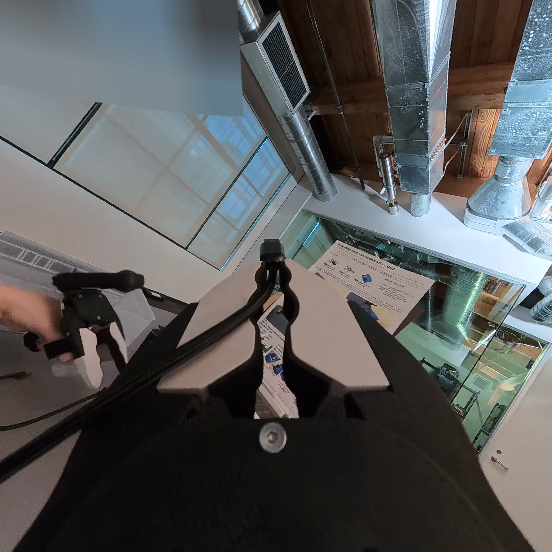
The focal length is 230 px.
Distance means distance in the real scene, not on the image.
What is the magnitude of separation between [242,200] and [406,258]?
9.438ft

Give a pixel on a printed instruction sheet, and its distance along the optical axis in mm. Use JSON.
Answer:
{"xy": [373, 277], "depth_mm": 595}

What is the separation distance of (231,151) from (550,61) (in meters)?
2.867

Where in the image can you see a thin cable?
(44,417)

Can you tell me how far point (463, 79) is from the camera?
188.8 centimetres

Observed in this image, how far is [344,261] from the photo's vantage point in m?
0.658

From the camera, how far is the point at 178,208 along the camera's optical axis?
9.802ft

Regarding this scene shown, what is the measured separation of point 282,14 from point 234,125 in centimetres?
115.0

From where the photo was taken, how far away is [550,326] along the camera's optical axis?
2.521m

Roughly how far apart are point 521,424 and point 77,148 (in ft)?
18.171

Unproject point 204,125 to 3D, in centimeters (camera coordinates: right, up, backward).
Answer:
(-86.6, 181.4, -279.7)

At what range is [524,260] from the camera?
2178 mm

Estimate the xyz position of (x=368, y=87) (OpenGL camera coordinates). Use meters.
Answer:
(0.967, 1.968, -2.414)

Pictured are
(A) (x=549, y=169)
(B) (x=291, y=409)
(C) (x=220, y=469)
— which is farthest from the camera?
(A) (x=549, y=169)

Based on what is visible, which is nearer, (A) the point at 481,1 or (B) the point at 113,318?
(B) the point at 113,318

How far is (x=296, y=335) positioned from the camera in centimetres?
8.0

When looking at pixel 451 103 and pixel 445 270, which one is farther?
pixel 445 270

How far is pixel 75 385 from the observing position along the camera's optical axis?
38.8cm

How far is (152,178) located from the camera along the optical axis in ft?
8.769
